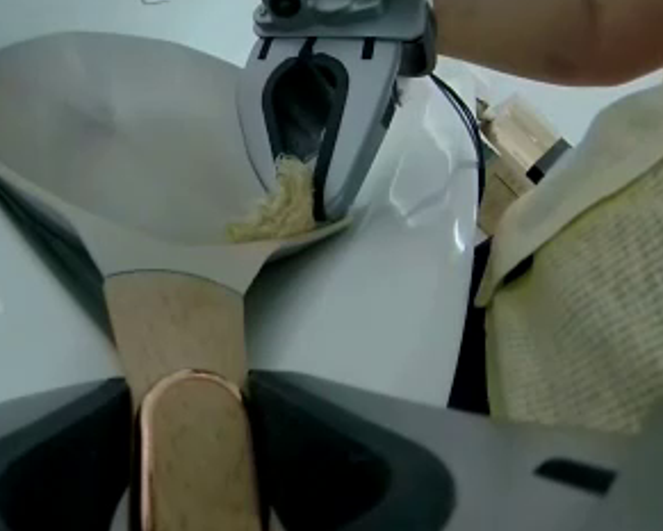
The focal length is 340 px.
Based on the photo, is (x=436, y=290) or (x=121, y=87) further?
(x=121, y=87)

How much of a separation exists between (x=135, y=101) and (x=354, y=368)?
1.034 ft

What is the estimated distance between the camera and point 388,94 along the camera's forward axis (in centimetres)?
17.6

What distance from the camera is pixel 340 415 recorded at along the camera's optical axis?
79 millimetres

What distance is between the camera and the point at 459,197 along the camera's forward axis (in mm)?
270

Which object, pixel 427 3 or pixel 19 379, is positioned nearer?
pixel 19 379

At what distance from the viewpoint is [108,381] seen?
3.35 inches

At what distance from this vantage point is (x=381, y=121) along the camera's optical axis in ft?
0.595

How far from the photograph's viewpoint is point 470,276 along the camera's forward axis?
206 mm

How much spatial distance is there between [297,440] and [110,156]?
0.901 ft

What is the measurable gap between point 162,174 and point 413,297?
0.224m

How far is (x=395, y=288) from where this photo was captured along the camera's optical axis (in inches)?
7.19

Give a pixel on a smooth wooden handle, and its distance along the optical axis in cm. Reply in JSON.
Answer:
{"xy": [187, 374], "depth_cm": 9.4}

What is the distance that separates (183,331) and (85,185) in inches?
7.35

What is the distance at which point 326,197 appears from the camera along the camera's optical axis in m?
0.183

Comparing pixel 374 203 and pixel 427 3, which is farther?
pixel 374 203

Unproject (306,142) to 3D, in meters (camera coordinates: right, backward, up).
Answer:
(-0.013, -0.214, 0.078)

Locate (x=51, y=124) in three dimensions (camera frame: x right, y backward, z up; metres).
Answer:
(-0.223, -0.201, 0.115)
